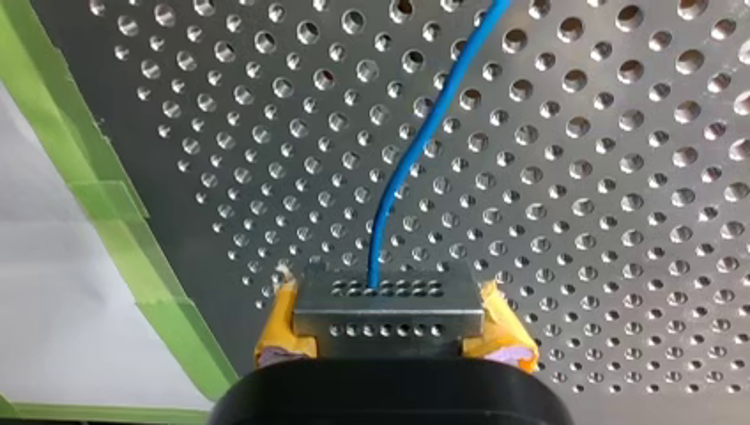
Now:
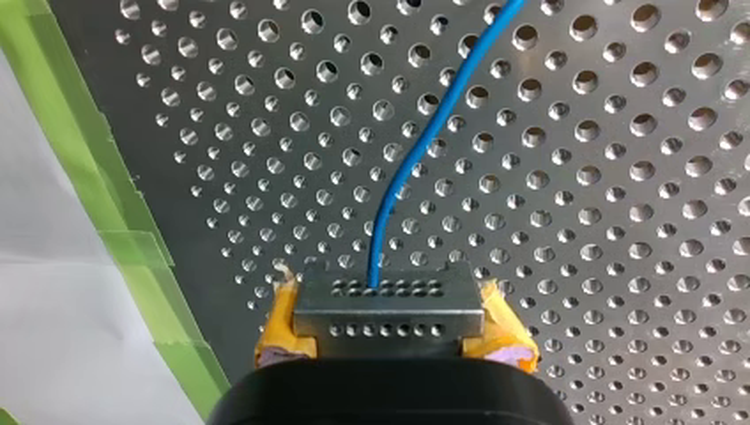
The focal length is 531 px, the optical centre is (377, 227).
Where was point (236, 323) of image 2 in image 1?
[218, 275]
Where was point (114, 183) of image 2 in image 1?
[78, 129]
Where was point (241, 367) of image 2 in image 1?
[227, 323]
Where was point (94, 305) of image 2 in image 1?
[71, 267]
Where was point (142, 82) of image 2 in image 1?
[97, 11]
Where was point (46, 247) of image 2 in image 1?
[16, 206]
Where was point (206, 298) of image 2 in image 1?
[185, 250]
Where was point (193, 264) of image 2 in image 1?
[169, 214]
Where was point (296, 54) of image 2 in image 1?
out of view
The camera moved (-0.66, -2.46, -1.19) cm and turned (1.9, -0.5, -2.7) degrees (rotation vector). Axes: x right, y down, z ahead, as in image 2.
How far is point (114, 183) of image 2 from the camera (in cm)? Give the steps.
In image 1: (78, 129)
Lens distortion: small
With the camera's turn undone = (78, 129) rotated by (-1.9, 0.5, 2.7) degrees = (90, 134)
Parallax in y = 134 - 183 = -49 px
Pixels from centre = 134 - 227 = -93 px
Depth = (focal length * move down - pixels from centre * move ahead) / parallax = (531 * (-2.46) - (-93) * (-1.19)) / (-49) = (-1306.26 - 110.67) / (-49) = -1416.93 / (-49) = 28.9 cm
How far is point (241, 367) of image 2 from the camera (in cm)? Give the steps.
In image 1: (227, 323)
Lens distortion: small
With the camera's turn undone = (227, 323) rotated by (-1.9, 0.5, 2.7) degrees = (226, 334)
Parallax in y = 334 - 367 = -33 px
Pixels from centre = 334 - 227 = 107 px
Depth = (focal length * move down - pixels from centre * move ahead) / parallax = (531 * (-2.46) - 107 * (-1.19)) / (-33) = (-1306.26 - (-127.33)) / (-33) = -1178.93 / (-33) = 35.7 cm
